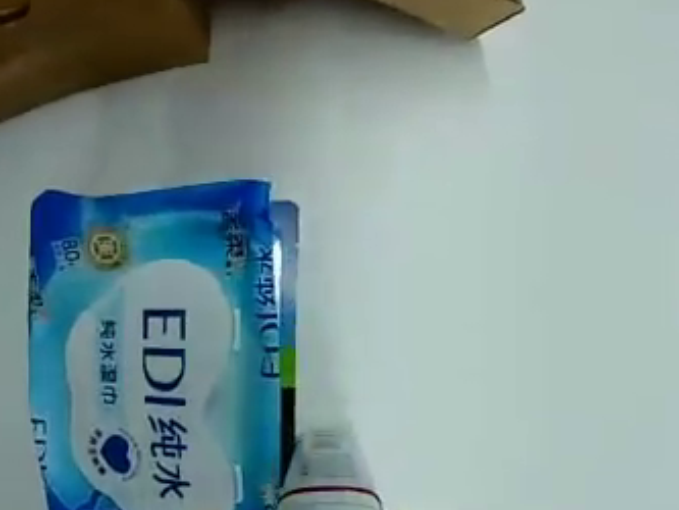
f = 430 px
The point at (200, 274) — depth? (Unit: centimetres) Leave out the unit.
15.1
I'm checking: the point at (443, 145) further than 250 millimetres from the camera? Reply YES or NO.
NO
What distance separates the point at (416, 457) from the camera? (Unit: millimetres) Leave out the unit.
176
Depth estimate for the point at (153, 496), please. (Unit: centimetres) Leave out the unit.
13.7
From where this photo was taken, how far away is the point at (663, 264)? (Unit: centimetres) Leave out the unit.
19.7
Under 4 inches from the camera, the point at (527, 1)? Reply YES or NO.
NO
